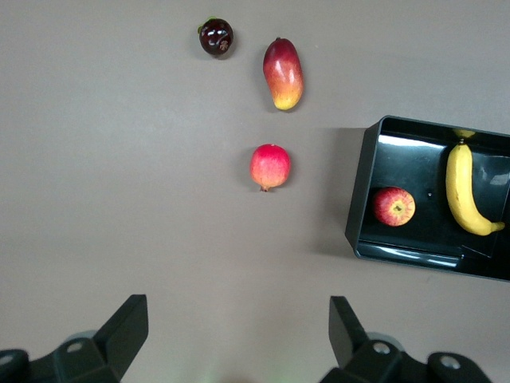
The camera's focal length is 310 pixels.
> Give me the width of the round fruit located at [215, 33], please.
About 5.8 cm.
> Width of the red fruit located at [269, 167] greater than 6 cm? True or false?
True.
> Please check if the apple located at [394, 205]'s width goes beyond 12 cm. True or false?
False.
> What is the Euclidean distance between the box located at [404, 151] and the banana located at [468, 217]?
About 16.9 cm.
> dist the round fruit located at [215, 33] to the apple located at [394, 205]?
About 43.4 cm.
